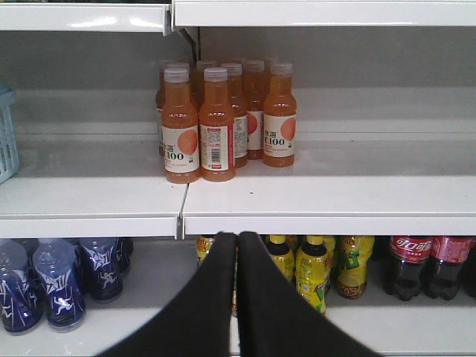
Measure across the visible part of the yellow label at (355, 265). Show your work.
Actual size ≈ 5.6 cm
Edge pixels: (339, 264), (366, 267)
Size in the image = √((366 − 339)² + (267 − 264)²) = 27 px
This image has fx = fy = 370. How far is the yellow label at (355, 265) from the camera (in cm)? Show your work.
Distance = focal length × actual size / size in the image = 370 × 5.6 / 27 = 76.7 cm
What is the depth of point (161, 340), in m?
0.062
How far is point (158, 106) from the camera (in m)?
0.740
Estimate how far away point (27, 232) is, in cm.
56.0
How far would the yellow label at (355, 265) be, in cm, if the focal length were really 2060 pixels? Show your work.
Distance = focal length × actual size / size in the image = 2060 × 5.6 / 27 = 427.3 cm
